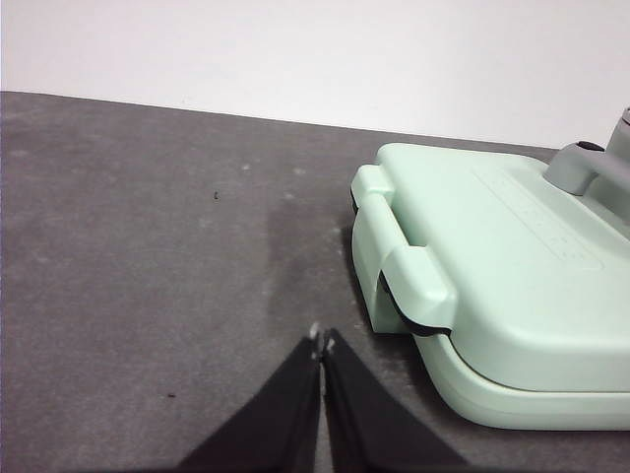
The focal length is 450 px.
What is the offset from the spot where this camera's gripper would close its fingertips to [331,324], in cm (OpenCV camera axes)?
(0.5, 3.2, 18.9)

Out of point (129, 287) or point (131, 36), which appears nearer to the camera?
point (129, 287)

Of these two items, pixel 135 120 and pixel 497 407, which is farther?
pixel 135 120

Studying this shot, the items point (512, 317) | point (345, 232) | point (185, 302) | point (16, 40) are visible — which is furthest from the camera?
point (16, 40)

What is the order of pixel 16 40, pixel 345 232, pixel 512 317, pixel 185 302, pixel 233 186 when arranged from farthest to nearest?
pixel 16 40 > pixel 233 186 > pixel 345 232 > pixel 185 302 > pixel 512 317

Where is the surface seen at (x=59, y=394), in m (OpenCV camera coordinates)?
(-0.138, 0.083, 0.236)

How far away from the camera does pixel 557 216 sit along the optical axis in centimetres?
31.1

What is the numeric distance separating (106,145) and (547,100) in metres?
0.661

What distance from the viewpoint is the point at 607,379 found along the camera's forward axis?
0.218 metres

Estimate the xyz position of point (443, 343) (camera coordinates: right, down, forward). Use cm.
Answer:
(6.4, 5.6, 23.6)

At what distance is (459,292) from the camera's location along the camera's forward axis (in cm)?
23.3

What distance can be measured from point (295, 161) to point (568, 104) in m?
0.488

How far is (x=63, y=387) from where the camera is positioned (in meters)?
0.240

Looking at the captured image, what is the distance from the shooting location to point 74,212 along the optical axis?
387 millimetres

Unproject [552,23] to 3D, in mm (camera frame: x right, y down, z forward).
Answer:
(341, -317, 665)

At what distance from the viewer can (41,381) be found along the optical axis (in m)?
0.241

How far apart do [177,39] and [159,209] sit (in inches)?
12.78

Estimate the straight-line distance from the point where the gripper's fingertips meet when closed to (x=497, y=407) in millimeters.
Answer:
142

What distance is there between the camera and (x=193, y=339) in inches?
11.09

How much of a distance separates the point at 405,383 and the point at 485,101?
0.581 metres

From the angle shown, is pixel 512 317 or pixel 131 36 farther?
pixel 131 36

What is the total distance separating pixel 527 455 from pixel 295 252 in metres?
0.221

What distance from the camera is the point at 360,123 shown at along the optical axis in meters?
0.718

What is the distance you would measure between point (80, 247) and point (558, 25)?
0.705 meters

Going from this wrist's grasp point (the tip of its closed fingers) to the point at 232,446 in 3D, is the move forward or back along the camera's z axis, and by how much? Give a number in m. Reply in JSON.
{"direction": "back", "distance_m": 0.052}

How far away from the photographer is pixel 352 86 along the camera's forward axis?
2.242ft

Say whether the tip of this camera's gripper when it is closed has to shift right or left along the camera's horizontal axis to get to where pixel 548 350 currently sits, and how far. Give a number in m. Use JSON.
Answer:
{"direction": "right", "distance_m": 0.102}
